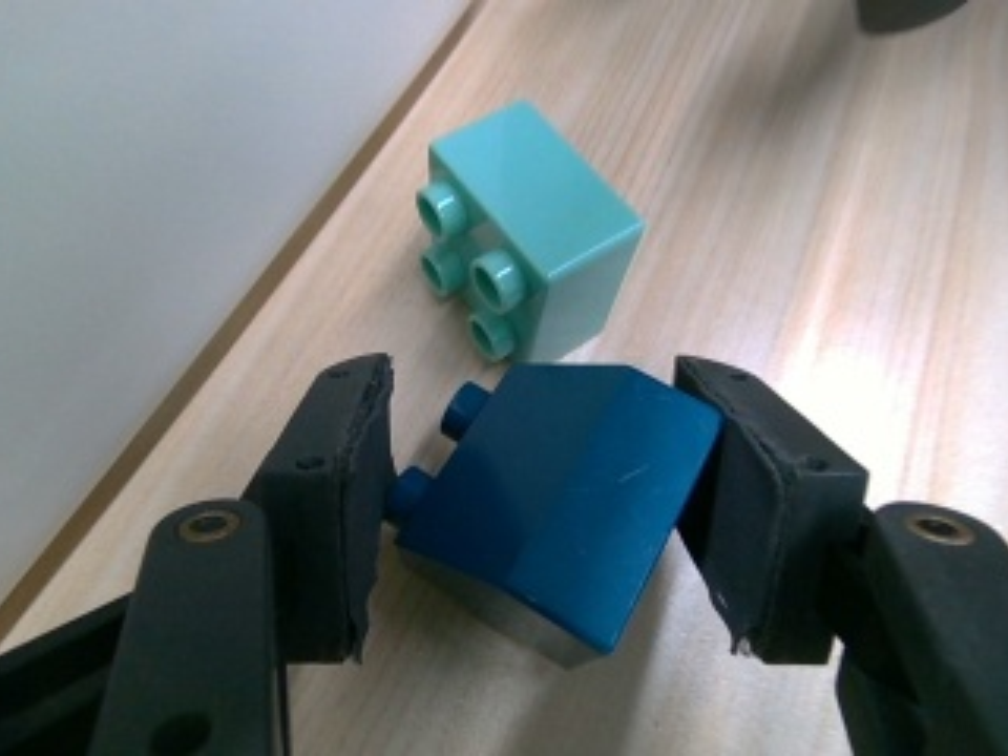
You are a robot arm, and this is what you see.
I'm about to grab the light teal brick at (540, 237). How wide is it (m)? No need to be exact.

0.03 m

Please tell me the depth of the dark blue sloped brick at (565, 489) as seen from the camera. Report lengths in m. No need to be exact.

0.07 m

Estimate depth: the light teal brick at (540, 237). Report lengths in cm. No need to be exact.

10 cm

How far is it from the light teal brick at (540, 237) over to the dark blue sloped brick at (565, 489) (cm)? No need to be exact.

4 cm

